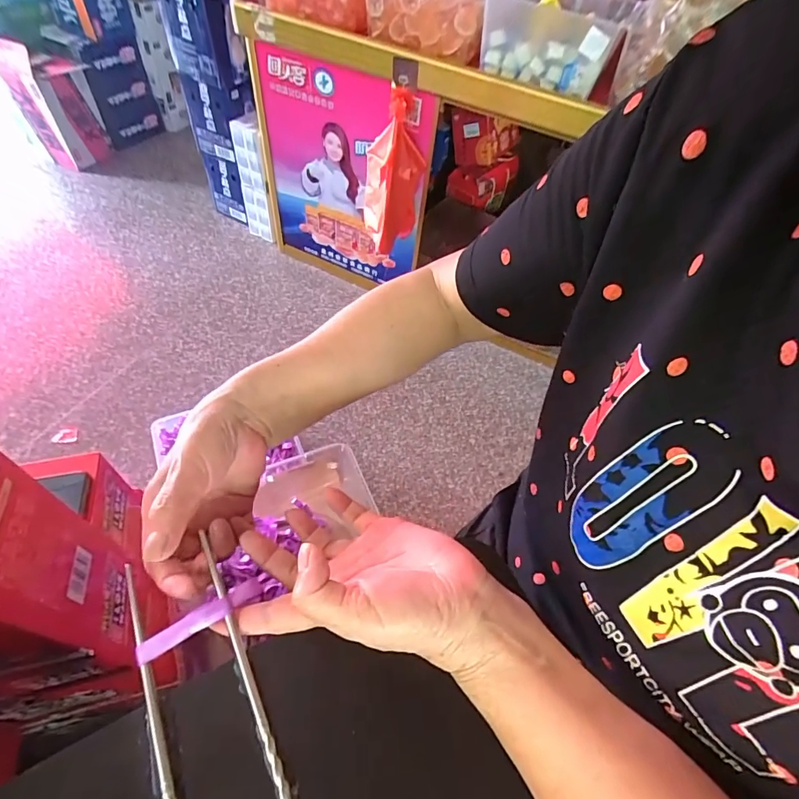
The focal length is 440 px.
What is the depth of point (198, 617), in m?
0.25
